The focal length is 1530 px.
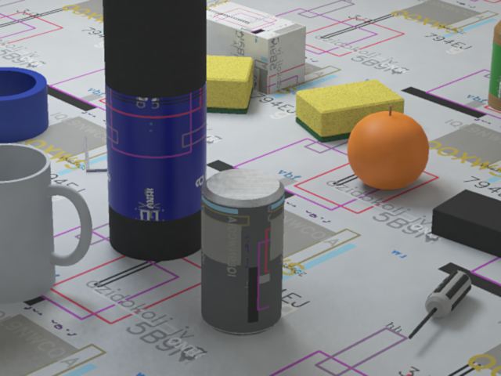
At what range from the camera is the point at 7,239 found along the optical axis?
1.251m

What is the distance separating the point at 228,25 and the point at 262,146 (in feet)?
0.658

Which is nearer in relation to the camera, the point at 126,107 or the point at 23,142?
the point at 126,107

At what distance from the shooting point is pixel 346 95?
63.61 inches

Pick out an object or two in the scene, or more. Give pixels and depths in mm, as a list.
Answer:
- hex key [88, 160]: 1534 mm
- screwdriver [445, 298]: 1254 mm

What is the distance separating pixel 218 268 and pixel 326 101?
43.2 cm

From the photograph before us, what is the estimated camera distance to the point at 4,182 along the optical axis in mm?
1229

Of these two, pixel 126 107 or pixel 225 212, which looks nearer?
pixel 225 212

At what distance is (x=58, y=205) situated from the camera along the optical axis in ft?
4.745

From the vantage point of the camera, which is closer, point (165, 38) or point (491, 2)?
point (165, 38)

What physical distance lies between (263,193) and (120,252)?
0.705ft

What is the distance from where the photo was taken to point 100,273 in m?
1.325

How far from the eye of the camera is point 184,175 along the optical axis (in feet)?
4.333

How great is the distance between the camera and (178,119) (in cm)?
129.5

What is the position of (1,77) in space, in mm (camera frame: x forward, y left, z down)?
(1637, 267, -118)

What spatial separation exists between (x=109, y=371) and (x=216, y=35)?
64.2 cm

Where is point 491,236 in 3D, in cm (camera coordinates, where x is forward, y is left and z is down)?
(136.0, -21.5, 4.4)

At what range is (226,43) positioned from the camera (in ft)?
5.673
